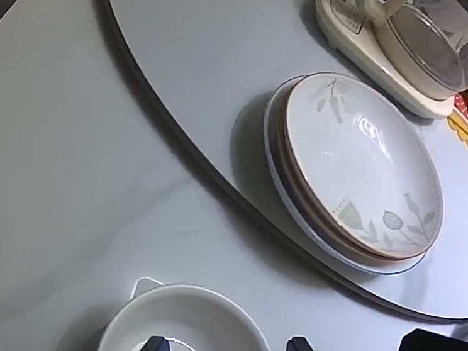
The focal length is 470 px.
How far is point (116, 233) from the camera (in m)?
0.34
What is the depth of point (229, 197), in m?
0.40
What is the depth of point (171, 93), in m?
0.39
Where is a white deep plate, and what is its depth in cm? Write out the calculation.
Position in the image: (361, 156)
Edges: (302, 79), (428, 248)
Size in the image = √((428 - 302)² + (248 - 79)²) = 211 px
True size ≈ 18.7 cm
Distance from the camera = focal length × true size / size in the image = 470 × 18.7 / 211 = 41.7 cm
